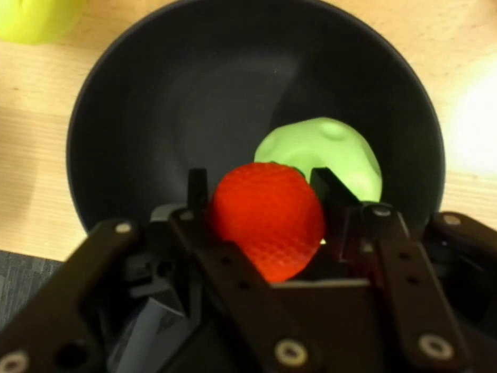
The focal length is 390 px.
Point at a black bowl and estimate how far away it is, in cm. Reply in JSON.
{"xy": [238, 63], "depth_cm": 20.9}
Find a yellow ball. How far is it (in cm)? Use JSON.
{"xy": [27, 17], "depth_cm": 17.1}
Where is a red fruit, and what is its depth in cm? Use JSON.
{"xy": [264, 207], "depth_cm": 13.0}
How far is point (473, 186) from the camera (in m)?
0.223
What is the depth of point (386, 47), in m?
0.140
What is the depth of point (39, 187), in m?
0.279
